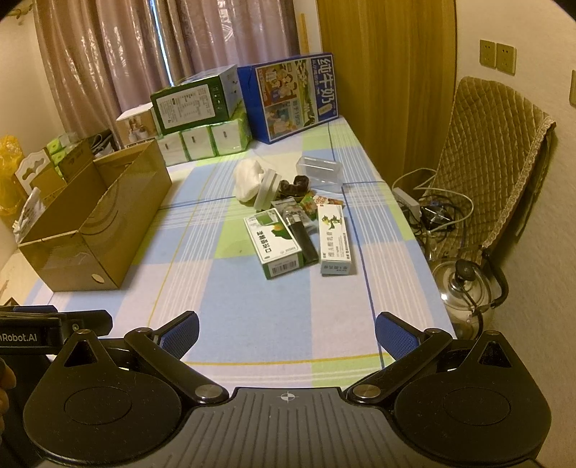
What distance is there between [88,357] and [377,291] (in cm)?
32.1

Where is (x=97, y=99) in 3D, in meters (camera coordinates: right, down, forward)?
(-1.349, -1.057, 1.329)

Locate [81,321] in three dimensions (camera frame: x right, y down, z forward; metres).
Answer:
(-0.140, 0.049, 0.139)

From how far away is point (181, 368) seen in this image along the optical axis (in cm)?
6.5

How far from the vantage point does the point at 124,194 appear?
0.424m

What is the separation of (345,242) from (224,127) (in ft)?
1.587

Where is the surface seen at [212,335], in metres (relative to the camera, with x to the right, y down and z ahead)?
(-0.093, 0.107, 0.314)

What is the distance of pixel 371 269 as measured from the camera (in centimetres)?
35.9

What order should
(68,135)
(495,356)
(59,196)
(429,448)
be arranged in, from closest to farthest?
(429,448) < (495,356) < (59,196) < (68,135)

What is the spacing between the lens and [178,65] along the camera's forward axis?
50.61 inches

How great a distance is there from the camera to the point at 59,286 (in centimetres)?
38.8

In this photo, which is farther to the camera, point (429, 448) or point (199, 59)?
point (199, 59)

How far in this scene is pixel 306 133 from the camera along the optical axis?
2.410ft

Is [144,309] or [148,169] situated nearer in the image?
[144,309]

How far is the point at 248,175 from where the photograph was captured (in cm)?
48.4

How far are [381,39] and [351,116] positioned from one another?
12.21 inches

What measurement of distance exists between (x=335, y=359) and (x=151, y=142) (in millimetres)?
591

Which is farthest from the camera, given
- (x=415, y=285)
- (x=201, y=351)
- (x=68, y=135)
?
(x=68, y=135)

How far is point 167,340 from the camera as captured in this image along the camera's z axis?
90mm

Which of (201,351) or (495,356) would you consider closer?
(495,356)

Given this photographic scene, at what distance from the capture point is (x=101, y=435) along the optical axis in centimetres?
3.4

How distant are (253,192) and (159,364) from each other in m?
0.436

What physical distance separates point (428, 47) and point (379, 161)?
19.85 inches
